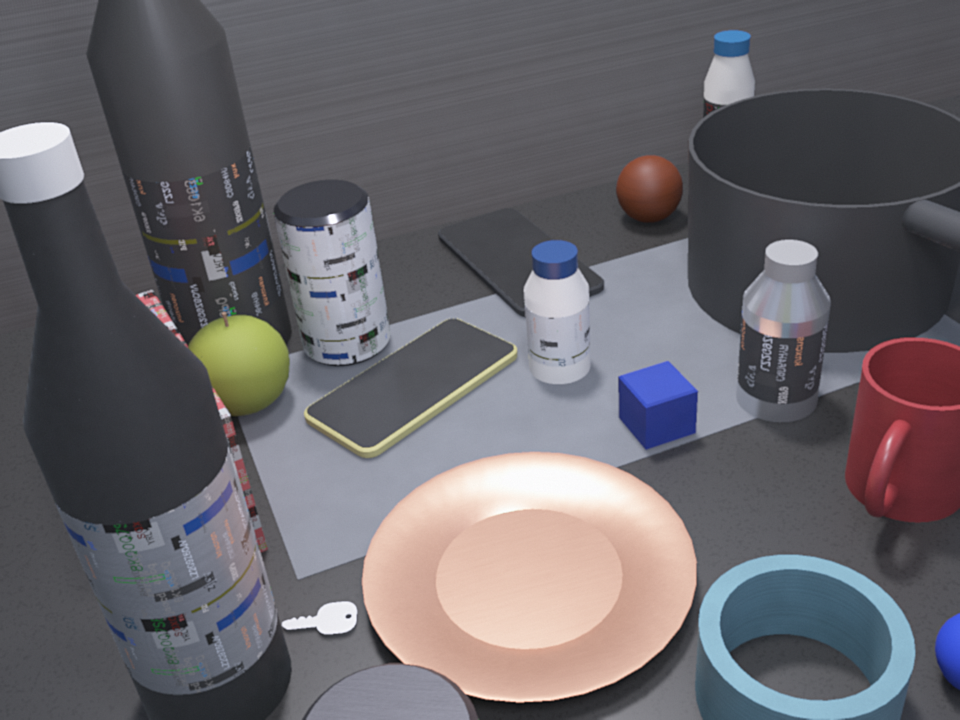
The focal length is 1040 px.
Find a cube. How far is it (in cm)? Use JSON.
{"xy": [657, 404], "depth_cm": 64.0}
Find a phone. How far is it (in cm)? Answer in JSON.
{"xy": [409, 387], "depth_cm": 72.1}
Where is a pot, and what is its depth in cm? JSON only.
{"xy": [830, 167], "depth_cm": 84.7}
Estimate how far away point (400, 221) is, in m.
1.22
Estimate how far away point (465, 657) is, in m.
0.53
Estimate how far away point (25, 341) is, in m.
0.83
